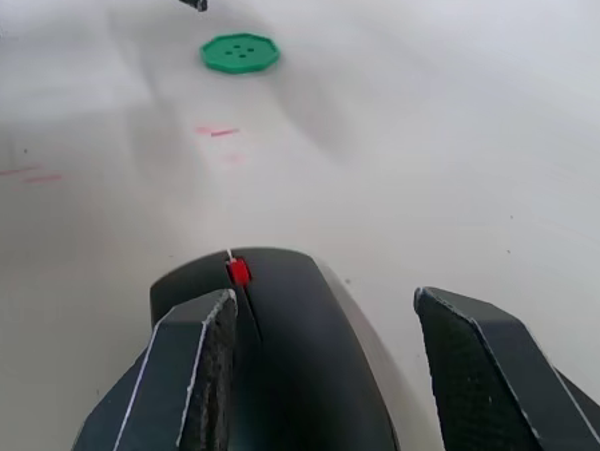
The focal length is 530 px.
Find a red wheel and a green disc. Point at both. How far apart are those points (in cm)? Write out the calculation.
Red wheel: pixel (238, 273), depth ~ 16.3 cm
Green disc: pixel (238, 54), depth ~ 32.3 cm
Difference across the image ~ 13.3 cm
Depth difference = 32.3 - 16.3 = 16.0 cm
Straight-line distance = sqrt(difference across the image**2 + depth difference**2) = sqrt(13.3**2 + 16.0**2) = 20.8 cm
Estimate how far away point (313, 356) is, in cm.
14.9
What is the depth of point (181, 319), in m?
0.077
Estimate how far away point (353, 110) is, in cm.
29.0
